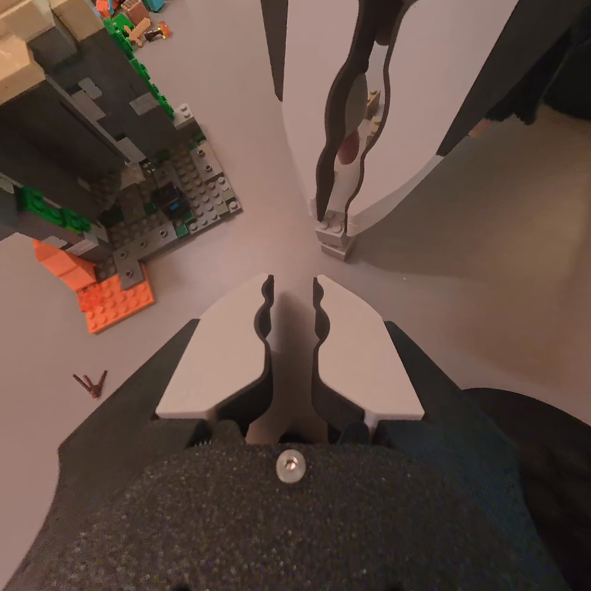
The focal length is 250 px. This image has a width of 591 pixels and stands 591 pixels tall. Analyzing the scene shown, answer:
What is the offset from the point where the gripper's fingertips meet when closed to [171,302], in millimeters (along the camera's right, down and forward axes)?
(-82, 14, 24)

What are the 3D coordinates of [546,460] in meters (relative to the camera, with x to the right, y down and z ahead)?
(0.101, 0.066, 0.099)

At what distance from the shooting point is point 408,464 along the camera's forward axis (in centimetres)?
5.0

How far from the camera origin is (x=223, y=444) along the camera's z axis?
0.052 metres

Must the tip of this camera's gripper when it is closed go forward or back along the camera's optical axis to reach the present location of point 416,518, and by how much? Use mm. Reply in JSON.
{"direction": "back", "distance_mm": 101}

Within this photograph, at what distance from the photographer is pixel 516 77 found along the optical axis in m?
0.067

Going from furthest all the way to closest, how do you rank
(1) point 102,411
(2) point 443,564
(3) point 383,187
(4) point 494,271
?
1. (4) point 494,271
2. (3) point 383,187
3. (1) point 102,411
4. (2) point 443,564

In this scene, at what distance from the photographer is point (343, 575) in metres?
0.037

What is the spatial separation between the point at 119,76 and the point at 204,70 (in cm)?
10.1

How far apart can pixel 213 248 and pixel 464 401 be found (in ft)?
0.524

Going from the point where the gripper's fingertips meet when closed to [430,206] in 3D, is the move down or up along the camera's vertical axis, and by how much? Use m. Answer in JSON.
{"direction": "up", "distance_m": 0.047}

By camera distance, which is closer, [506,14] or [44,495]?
[506,14]

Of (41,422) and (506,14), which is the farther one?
(41,422)

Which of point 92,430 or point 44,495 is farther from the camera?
point 44,495

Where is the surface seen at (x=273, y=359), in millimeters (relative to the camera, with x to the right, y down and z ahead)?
(-13, 38, 147)

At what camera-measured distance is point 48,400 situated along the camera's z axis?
16.3 centimetres

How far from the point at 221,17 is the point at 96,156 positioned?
7.36 inches

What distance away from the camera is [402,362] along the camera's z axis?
3.05 inches

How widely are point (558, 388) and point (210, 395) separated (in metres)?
0.162

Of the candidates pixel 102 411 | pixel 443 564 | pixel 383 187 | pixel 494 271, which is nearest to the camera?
pixel 443 564

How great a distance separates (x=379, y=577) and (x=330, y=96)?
0.426ft

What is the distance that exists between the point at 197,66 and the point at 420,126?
0.240 meters

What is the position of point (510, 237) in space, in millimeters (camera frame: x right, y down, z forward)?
(123, -33, 143)

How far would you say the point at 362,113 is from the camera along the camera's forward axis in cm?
13.2

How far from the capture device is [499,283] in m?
0.138

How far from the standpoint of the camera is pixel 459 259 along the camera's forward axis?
0.473 ft

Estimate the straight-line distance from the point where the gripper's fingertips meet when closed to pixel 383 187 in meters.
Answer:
0.066
